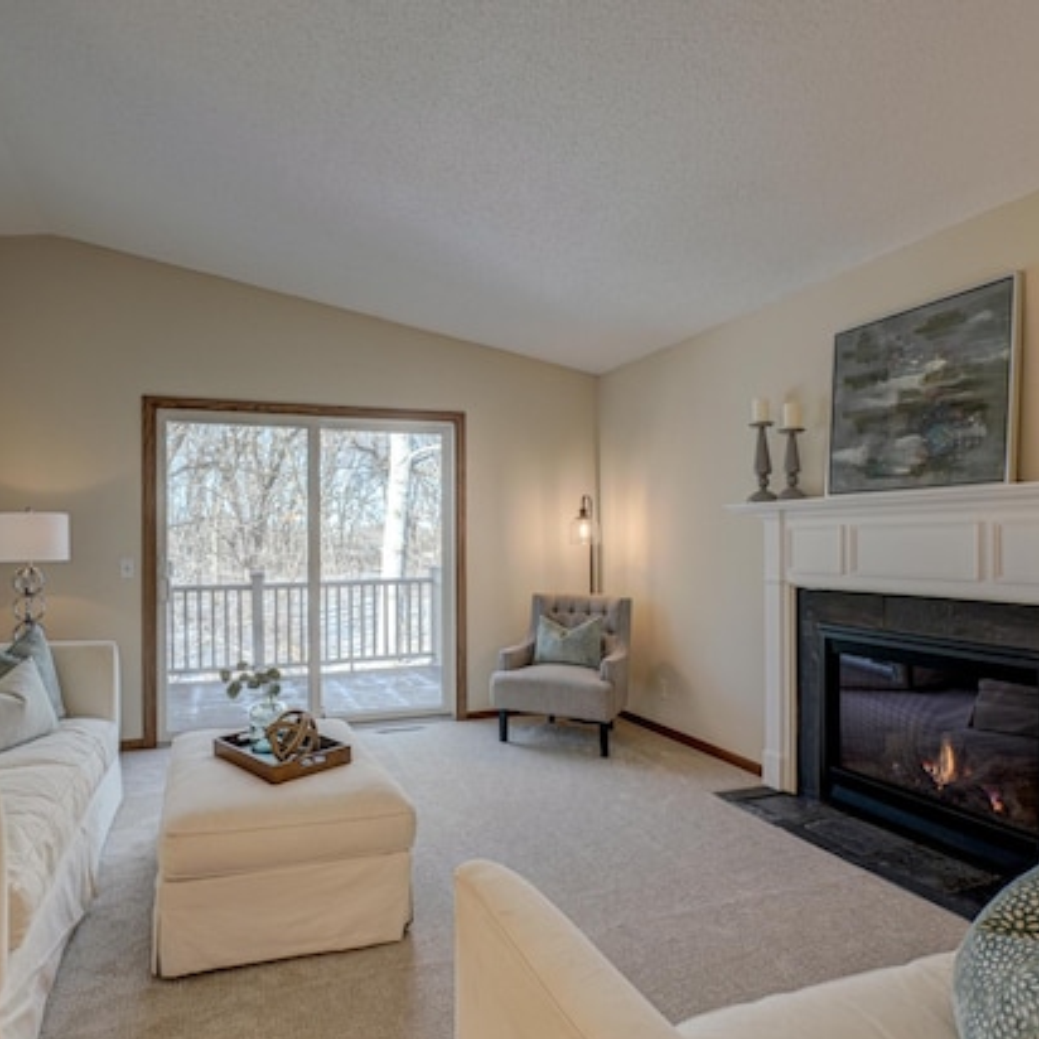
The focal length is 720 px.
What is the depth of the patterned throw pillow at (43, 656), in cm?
309.0
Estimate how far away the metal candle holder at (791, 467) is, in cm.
350.8
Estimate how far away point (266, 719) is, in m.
2.63
